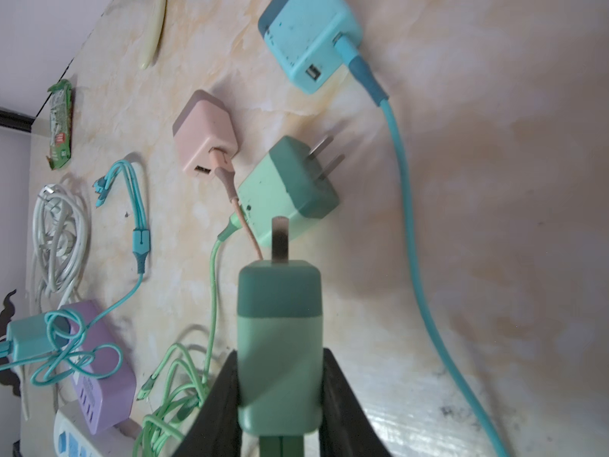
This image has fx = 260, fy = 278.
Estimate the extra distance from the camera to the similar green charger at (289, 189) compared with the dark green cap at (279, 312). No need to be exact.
roughly 0.05m
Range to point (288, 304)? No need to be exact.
roughly 0.08m
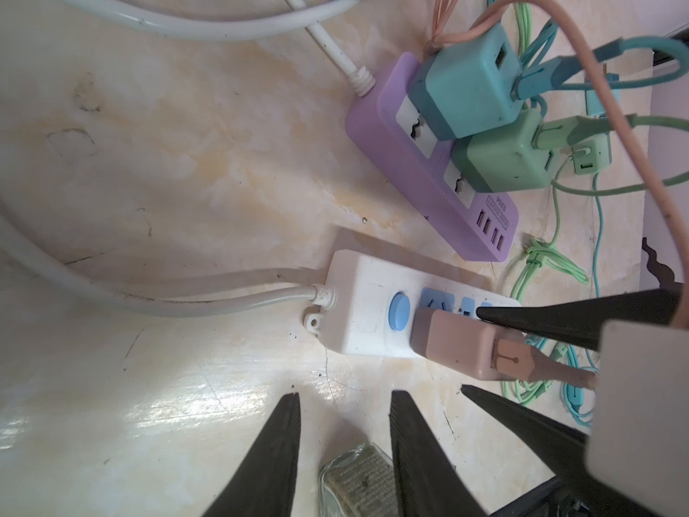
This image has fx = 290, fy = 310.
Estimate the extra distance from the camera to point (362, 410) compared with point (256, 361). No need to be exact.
roughly 0.04m
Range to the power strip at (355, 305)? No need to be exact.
roughly 0.15m
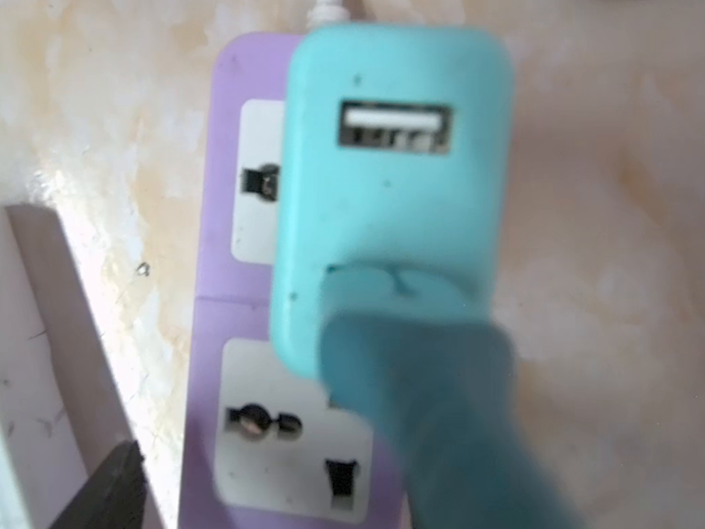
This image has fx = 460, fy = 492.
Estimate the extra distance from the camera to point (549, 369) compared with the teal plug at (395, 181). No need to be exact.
roughly 0.08m
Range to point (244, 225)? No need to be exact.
roughly 0.10m
